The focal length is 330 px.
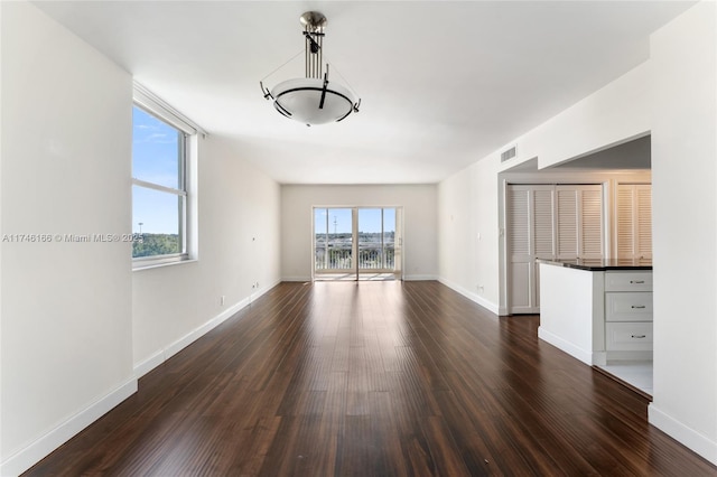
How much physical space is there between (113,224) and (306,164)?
12.4 feet

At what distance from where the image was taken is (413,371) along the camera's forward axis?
2965 mm

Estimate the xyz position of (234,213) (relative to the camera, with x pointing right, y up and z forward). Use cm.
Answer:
(-193, 39, 519)

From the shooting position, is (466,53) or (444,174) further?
(444,174)

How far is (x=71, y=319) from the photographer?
209cm

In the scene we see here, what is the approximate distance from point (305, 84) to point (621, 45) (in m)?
2.14

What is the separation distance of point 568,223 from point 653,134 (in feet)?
9.85

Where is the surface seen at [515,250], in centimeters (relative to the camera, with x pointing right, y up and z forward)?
(236, -18, 501)

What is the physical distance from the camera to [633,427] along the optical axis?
2115 mm

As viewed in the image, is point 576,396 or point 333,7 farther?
point 576,396

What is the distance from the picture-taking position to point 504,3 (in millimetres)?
1839

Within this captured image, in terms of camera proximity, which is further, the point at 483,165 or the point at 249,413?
the point at 483,165

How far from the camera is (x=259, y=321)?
4633mm

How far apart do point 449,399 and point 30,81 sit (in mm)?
3288

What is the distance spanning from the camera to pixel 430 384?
8.86 ft

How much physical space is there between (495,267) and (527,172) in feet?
4.81

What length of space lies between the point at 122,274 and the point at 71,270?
47 cm

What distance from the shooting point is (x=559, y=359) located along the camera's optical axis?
10.6 feet

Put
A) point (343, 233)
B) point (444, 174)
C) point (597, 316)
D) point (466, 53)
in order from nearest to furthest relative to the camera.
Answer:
point (466, 53)
point (597, 316)
point (444, 174)
point (343, 233)

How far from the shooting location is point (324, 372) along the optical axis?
295 cm

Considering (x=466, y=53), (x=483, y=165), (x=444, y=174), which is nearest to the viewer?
(x=466, y=53)

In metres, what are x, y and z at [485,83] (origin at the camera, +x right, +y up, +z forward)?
(1.07, 1.31, 2.81)

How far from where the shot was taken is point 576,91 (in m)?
2.96
